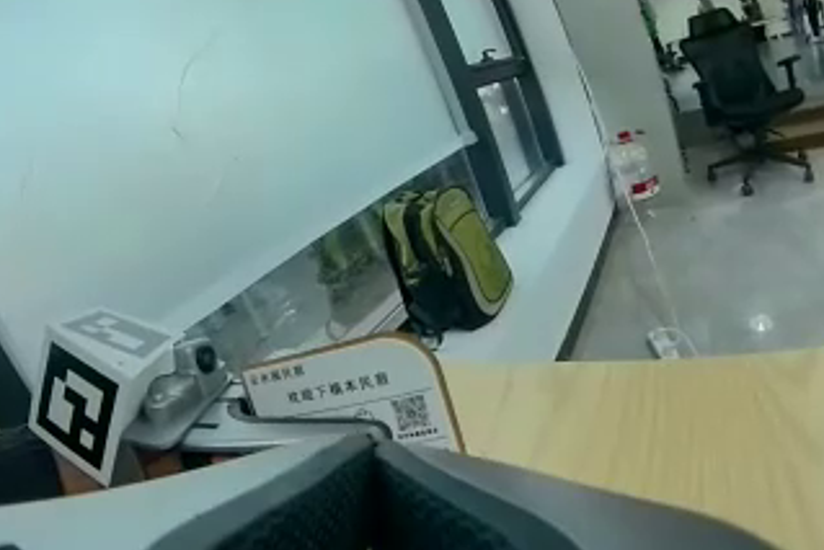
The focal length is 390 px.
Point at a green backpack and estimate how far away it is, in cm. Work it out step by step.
Position in the image: (448, 254)
Edges: (395, 275), (494, 242)
Span in pixels = √((494 − 395)² + (275 − 242)²) = 104 px
True span ≈ 28.8 cm
Distance = focal length × true span ÷ span in pixels = 390 × 28.8 ÷ 104 = 108.0 cm
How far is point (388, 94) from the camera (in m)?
1.29
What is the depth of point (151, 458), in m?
0.17
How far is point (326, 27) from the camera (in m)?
1.12
